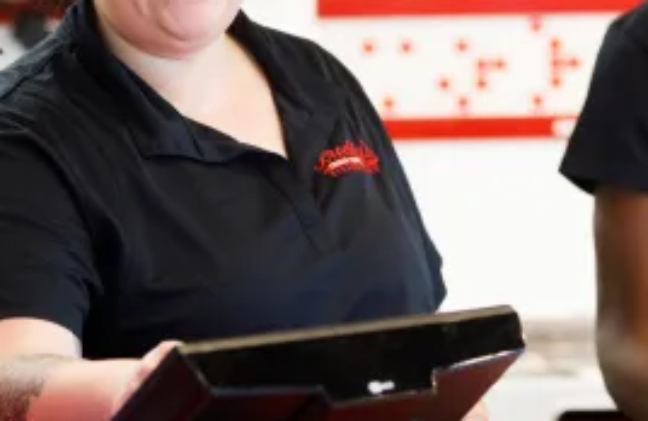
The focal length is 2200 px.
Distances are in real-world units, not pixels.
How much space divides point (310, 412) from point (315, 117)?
0.95 meters

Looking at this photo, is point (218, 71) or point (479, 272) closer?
point (218, 71)

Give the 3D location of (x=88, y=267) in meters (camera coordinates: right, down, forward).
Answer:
(-0.24, 0.06, 2.22)

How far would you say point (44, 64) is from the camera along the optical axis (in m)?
2.36

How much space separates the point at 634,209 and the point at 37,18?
2.01 metres

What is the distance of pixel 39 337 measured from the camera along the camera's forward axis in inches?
83.0

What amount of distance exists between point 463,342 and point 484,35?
3126 millimetres

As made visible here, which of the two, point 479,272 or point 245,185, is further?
point 479,272

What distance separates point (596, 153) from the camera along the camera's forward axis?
302 centimetres

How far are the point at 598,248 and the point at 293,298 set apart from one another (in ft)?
2.86

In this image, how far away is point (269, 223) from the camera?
2.32 meters

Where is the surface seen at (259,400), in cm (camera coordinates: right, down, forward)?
(-4, 13, 151)

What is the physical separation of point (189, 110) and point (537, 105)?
2439 millimetres

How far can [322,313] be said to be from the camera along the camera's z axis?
7.62 feet

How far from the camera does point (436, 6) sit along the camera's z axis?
186 inches

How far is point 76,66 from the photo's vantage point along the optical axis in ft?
7.75

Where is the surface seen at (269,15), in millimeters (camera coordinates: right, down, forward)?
(-115, -411, 4644)

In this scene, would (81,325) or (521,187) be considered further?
(521,187)

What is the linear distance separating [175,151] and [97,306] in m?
0.19

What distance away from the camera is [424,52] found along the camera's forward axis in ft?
15.6

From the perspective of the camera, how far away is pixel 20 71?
2364mm
